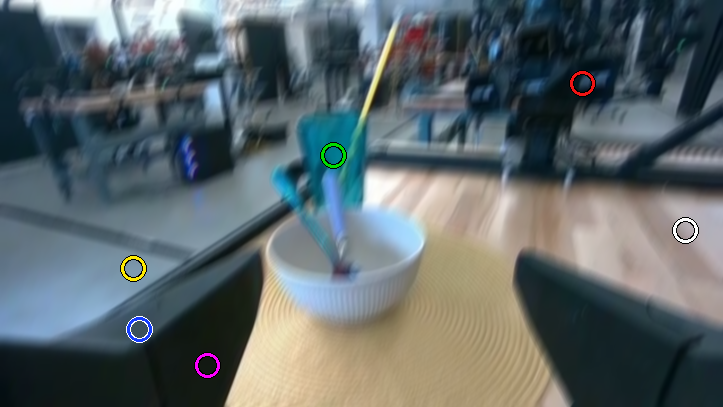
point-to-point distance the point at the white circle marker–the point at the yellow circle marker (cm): 234.3
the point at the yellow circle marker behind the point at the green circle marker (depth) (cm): 157.2
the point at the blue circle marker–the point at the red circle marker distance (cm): 57.2
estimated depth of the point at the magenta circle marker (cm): 7.5
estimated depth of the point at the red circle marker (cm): 48.8
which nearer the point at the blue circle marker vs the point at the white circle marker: point at the blue circle marker
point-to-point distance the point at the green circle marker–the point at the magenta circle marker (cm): 40.4
